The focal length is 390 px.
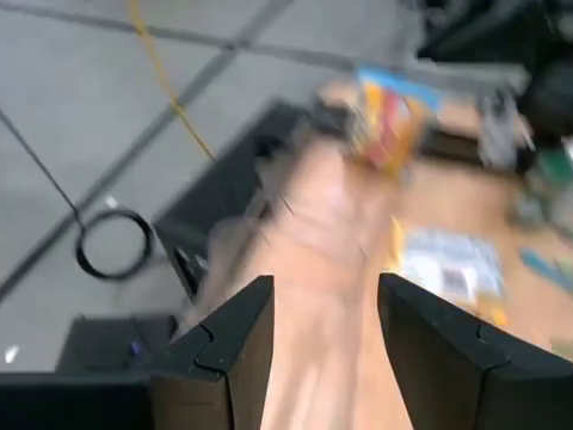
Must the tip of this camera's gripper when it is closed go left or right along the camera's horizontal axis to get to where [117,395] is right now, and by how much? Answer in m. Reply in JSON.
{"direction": "left", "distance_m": 0.026}

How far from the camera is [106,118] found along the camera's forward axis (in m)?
2.209

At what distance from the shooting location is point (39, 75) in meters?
2.552

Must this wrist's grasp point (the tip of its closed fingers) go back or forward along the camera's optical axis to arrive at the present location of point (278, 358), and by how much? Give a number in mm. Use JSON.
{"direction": "forward", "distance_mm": 336}

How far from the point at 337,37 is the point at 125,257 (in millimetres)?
2086

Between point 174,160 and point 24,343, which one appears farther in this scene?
point 174,160

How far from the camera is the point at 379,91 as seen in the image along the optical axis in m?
0.571

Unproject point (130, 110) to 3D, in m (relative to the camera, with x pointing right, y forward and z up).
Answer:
(-0.908, 2.253, 0.608)

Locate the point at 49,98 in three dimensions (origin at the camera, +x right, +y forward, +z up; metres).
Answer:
(-1.459, 2.369, 0.716)

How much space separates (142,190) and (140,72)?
111.2 centimetres

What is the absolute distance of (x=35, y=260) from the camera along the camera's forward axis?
1.584 m

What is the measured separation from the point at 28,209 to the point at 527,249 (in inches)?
77.57

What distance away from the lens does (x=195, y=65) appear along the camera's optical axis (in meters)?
2.561

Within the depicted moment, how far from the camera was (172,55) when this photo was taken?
2.656 m

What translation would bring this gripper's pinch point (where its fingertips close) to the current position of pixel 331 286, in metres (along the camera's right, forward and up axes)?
(0.048, 0.394, -0.072)

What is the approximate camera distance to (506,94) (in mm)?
709

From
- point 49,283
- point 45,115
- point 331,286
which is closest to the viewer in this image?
point 331,286

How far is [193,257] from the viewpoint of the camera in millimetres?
964

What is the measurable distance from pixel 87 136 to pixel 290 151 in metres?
1.871

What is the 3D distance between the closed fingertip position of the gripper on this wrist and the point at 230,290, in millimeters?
410

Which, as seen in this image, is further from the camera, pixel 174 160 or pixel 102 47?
pixel 102 47

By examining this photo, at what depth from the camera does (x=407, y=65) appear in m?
2.447

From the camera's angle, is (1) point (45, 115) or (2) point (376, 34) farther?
(2) point (376, 34)

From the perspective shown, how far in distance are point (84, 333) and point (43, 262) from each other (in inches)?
35.88

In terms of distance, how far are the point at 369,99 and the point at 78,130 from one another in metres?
2.053

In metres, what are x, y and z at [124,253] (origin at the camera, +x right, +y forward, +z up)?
(-0.659, 1.569, -0.158)

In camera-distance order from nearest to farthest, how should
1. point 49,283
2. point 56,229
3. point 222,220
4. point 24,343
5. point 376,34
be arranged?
point 222,220 < point 24,343 < point 49,283 < point 56,229 < point 376,34
